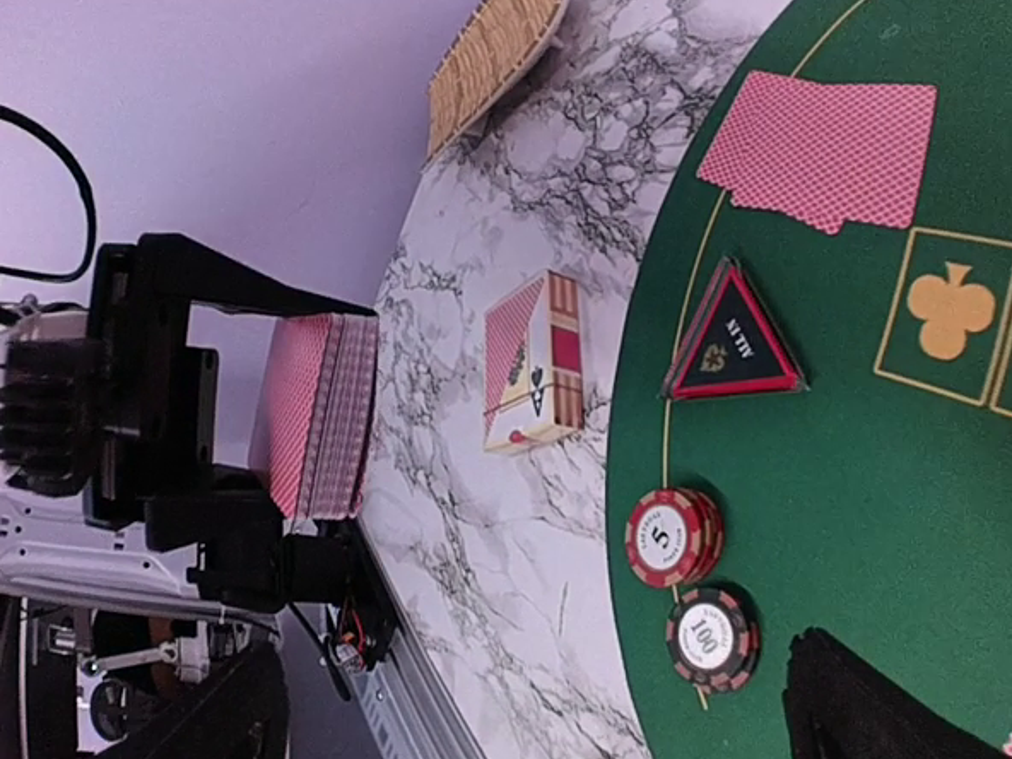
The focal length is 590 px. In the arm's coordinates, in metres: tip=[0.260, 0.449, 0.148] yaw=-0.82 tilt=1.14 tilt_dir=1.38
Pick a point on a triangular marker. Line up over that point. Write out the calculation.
Triangular marker: pixel (735, 353)
Where the gripper would land: (845, 619)
Error right in the image ≈ -0.030 m
Error up in the image ≈ 0.107 m
Image right, in the arm's axes = (cos(yaw), sin(yaw)) = (cos(-0.82), sin(-0.82)) = (0.682, -0.731)
Image up, in the arm's axes = (-sin(yaw), cos(yaw)) = (0.731, 0.682)
Move = error right · image right + error up · image up = -0.030 · (0.682, -0.731) + 0.107 · (0.731, 0.682) = (0.058, 0.095) m
Goal = tip + move = (0.260, 0.449) + (0.058, 0.095) = (0.318, 0.544) m
Distance to move = √(0.058² + 0.095²) = 0.111 m
Lined up to begin with (within 0.02 m)? 0.111 ≥ 0.02, so no
